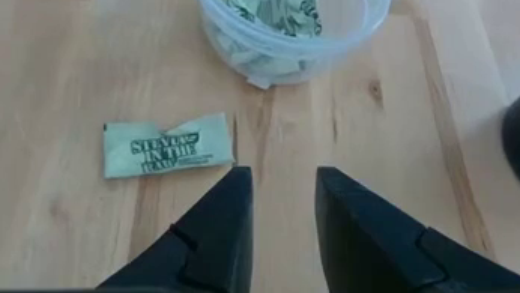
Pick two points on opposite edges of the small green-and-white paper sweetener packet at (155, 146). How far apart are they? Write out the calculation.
Real span: about 6.2 cm
Endpoints: (103, 151), (230, 139)
Span in pixels = sqrt((230 - 103)^2 + (151 - 139)^2) = 128 px
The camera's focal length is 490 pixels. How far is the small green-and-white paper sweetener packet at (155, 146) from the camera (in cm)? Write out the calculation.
Distance = focal length * real span / span in pixels = 490 * 6.2 / 128 = 23.7 cm
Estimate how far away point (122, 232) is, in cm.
21.4
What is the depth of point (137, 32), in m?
0.277
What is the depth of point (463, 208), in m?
0.256
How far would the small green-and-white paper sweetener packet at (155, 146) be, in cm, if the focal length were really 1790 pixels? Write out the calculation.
Distance = focal length * real span / span in pixels = 1790 * 6.2 / 128 = 86.7 cm
